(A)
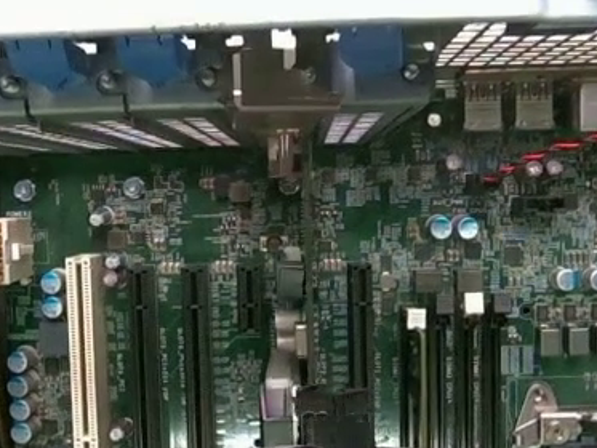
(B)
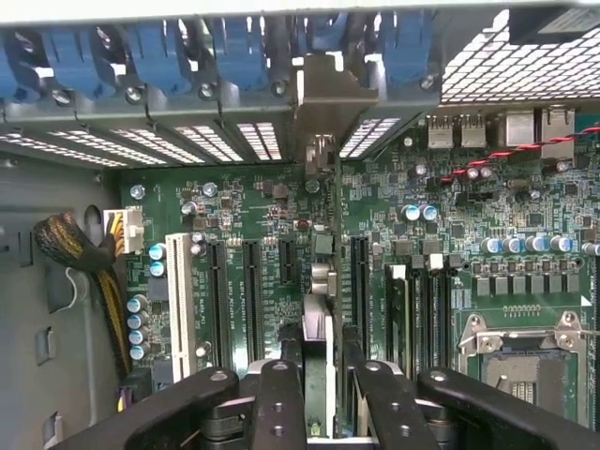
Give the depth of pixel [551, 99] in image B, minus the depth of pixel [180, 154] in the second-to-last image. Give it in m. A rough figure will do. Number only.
-0.07

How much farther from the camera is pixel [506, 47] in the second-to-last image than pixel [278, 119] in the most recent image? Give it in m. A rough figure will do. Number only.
0.05

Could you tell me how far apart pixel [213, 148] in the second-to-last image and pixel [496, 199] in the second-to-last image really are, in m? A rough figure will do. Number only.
0.11

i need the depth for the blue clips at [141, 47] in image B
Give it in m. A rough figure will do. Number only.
0.09

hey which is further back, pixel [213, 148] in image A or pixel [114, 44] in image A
pixel [213, 148] in image A

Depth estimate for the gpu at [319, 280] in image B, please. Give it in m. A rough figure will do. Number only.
0.15

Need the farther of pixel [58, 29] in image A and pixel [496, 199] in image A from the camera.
pixel [496, 199] in image A

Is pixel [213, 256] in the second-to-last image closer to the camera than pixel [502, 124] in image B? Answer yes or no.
No.

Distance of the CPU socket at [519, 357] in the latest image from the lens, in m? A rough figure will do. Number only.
0.21

